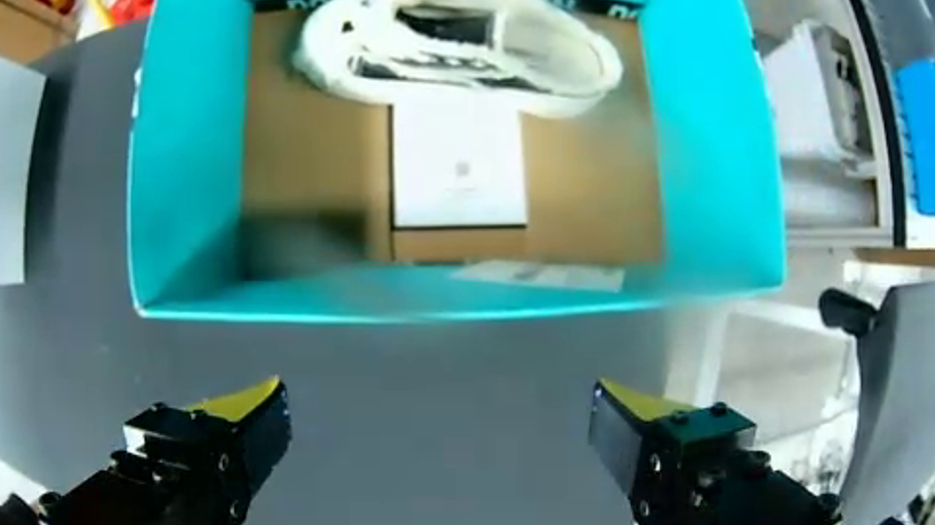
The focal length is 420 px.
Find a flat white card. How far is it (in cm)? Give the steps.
Position in the image: (459, 162)
Opposite edges: (393, 162), (524, 162)
Apparent size = 524 - 393 = 131 px
Physical size ≈ 11.2 cm
Depth = focal length * physical size / apparent size = 420 * 11.2 / 131 = 35.9 cm
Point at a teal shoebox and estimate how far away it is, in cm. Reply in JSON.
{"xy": [180, 133], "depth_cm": 23.4}
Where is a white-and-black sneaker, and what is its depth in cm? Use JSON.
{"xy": [463, 34], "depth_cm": 29.1}
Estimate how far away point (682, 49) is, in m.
0.279
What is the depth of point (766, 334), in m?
0.412
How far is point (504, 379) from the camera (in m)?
0.350
